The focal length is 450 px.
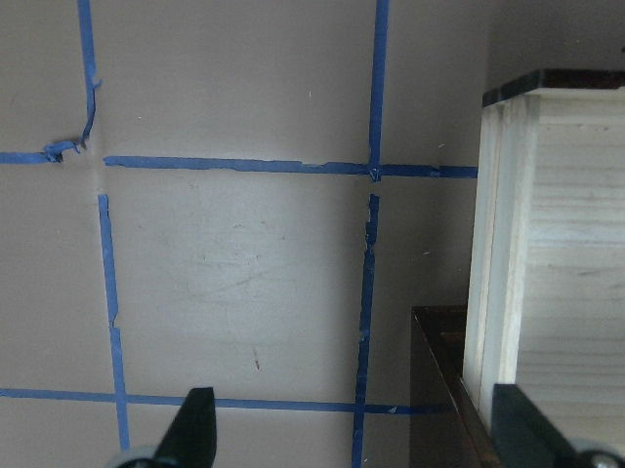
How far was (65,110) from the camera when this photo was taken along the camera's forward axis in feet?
1.27

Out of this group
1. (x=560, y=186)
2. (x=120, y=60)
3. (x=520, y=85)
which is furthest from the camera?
(x=120, y=60)

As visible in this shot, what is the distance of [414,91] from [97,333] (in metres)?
0.37

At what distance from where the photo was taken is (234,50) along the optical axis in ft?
1.22

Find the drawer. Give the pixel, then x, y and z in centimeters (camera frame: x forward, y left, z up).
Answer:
(508, 245), at (24.0, -10.2, -0.5)

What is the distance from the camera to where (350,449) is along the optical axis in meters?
0.47

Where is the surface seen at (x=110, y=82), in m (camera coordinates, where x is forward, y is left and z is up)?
(0.381, 0.172, 0.130)

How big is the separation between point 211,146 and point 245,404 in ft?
0.84

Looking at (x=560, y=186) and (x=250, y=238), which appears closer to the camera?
(x=560, y=186)

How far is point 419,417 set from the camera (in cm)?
40.0

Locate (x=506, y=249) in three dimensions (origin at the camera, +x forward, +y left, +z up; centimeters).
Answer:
(24.3, -10.2, -0.7)

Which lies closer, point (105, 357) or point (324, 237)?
point (324, 237)

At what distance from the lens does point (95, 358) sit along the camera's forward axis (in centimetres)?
44.7

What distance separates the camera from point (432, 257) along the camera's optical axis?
0.41m

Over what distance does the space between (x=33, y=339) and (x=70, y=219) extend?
0.436ft

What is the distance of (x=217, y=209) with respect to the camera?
0.41 m

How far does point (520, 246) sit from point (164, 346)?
1.126ft

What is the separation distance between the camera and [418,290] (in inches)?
16.53
